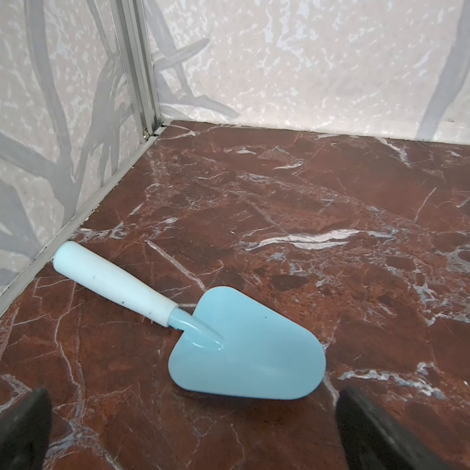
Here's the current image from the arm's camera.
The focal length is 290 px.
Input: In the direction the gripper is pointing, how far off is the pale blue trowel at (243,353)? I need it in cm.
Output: 7.1 centimetres
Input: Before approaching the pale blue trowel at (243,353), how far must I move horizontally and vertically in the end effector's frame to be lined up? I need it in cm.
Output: 3.2 centimetres right, then 5.3 centimetres down
